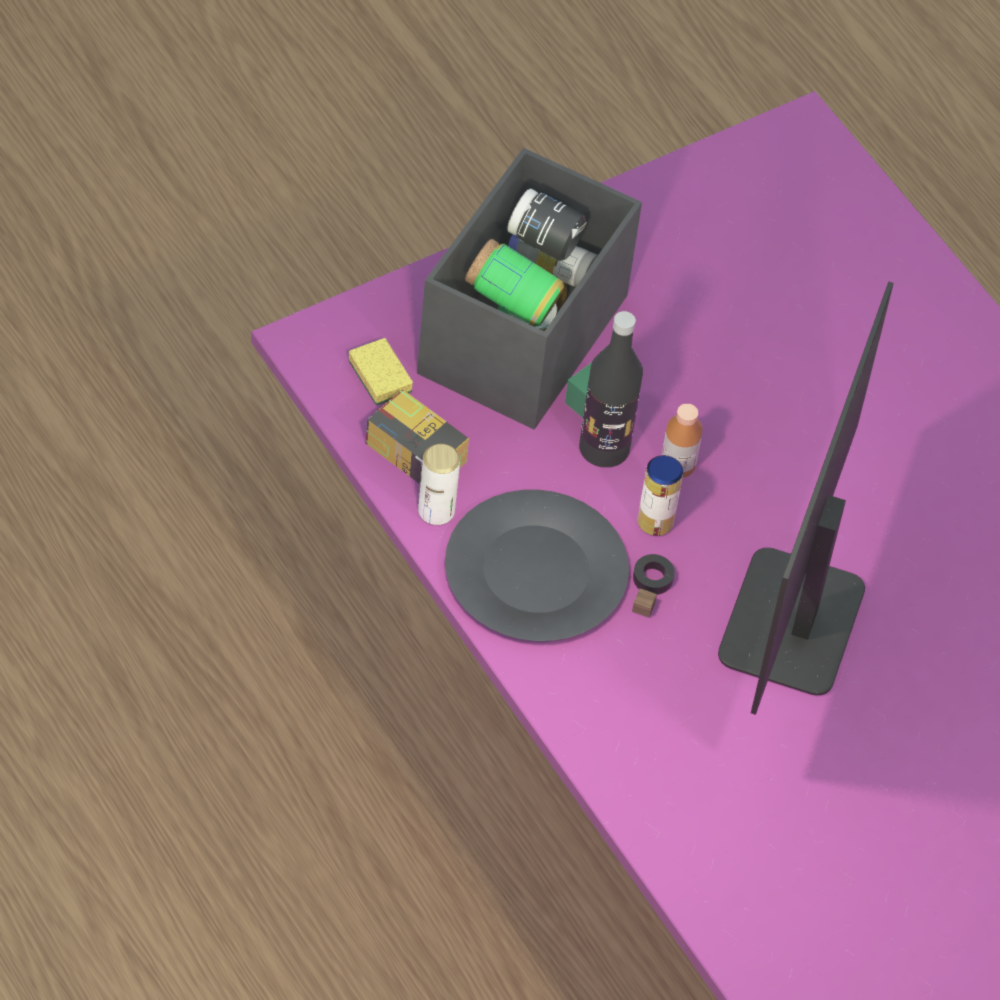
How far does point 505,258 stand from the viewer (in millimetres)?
5240

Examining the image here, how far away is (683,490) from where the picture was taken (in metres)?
5.32

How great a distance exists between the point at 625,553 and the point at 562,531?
100 millimetres

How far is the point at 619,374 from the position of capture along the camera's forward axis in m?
5.17

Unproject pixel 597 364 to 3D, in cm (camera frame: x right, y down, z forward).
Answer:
(13.9, -19.4, 518.1)

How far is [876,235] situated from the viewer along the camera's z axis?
563.0 centimetres

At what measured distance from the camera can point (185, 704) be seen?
237.10 inches

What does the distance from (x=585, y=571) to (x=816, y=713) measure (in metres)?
0.39

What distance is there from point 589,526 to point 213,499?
47.16 inches

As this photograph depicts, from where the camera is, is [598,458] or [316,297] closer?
[598,458]

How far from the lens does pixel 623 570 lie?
520.5cm

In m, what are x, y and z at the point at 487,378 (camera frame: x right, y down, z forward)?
(-0.018, -0.179, 5.326)

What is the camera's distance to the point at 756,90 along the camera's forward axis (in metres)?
6.92

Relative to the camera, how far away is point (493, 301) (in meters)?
5.49

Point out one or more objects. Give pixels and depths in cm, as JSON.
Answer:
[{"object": "box", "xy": [411, 434], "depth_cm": 526.3}, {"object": "bottle", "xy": [684, 438], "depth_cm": 525.3}]

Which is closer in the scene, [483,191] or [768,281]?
[768,281]

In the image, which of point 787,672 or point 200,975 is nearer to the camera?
point 787,672

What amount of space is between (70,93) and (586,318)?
1790 millimetres
